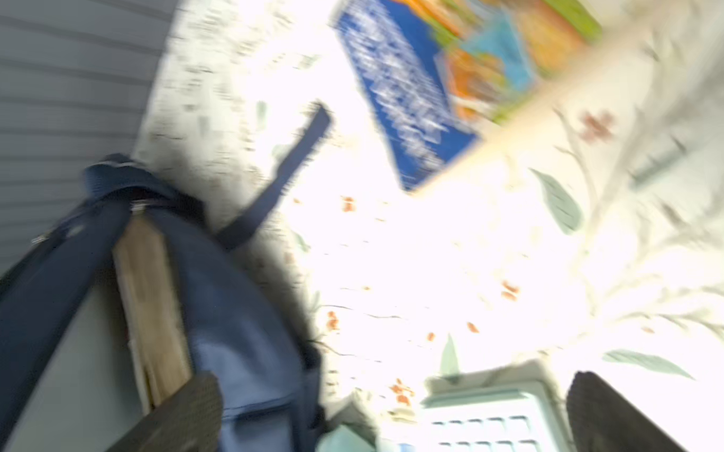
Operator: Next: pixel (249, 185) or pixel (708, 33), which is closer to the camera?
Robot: pixel (708, 33)
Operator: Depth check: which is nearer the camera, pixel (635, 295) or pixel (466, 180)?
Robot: pixel (635, 295)
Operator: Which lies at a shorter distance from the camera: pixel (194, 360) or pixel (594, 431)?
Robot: pixel (594, 431)
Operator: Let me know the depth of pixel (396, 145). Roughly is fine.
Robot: ~0.19 m
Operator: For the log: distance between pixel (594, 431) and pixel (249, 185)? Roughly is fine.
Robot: ~0.33 m
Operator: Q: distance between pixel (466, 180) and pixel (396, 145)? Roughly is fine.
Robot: ~0.04 m
